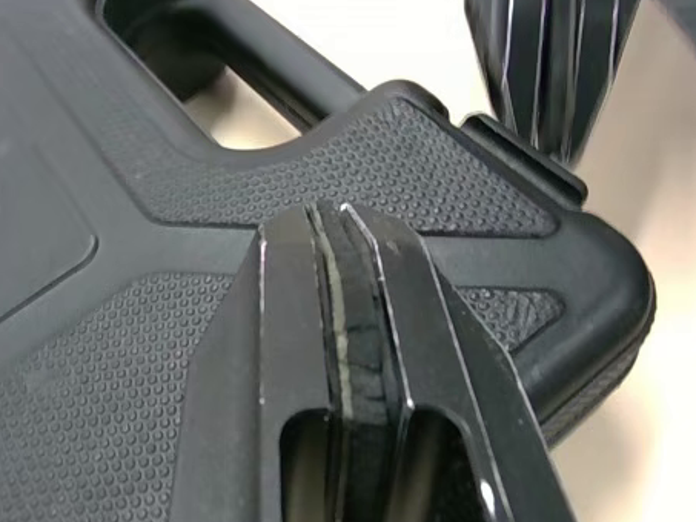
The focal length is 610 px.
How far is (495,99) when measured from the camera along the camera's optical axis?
0.133m

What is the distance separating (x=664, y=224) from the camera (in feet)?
0.560

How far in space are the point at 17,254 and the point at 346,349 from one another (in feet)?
0.303

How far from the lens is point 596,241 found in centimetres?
10.8

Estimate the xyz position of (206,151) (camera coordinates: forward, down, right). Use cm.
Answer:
(12.9, -2.4, -3.1)

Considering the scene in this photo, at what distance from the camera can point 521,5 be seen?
0.124 m

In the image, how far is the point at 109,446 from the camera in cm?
9.7

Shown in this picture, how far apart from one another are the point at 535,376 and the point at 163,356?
6.2 centimetres

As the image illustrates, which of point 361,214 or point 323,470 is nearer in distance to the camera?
point 323,470

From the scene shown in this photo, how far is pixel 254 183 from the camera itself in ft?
0.402

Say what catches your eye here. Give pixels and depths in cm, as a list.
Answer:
- textured lid (5, 275): 11.9 cm

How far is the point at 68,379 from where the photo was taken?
10.5cm

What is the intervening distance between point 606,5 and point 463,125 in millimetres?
35

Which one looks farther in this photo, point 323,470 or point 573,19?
point 573,19

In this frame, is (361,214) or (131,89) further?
(131,89)

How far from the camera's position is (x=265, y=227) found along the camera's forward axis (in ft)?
0.251

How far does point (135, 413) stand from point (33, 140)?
7.8 cm

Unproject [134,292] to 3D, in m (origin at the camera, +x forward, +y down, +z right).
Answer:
(0.113, 0.006, -0.041)
